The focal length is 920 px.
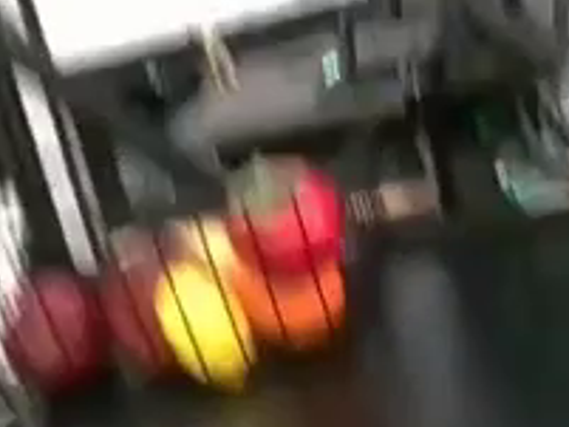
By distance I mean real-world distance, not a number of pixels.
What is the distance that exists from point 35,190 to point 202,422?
1.019 feet

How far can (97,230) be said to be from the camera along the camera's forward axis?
80.6 cm

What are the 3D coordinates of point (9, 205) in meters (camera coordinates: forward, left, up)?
(0.747, 0.223, 0.006)

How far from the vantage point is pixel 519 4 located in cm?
52.3

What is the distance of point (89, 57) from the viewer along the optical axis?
10.401ft

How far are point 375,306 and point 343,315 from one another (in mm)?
23

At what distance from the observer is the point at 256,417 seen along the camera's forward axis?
517mm

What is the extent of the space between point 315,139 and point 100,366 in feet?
1.73

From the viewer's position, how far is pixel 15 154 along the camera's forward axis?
74.5 cm

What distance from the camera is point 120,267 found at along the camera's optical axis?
1.982ft

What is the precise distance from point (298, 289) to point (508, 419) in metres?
0.15

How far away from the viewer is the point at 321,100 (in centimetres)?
110.4

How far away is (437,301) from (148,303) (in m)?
0.19

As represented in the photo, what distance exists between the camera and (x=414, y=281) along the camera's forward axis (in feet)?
2.15

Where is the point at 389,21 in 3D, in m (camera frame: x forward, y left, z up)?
(0.554, -0.062, 0.112)

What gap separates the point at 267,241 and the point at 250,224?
0.01 metres

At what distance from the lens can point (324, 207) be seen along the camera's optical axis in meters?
0.54

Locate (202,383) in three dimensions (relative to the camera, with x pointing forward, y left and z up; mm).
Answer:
(571, 51, -108)
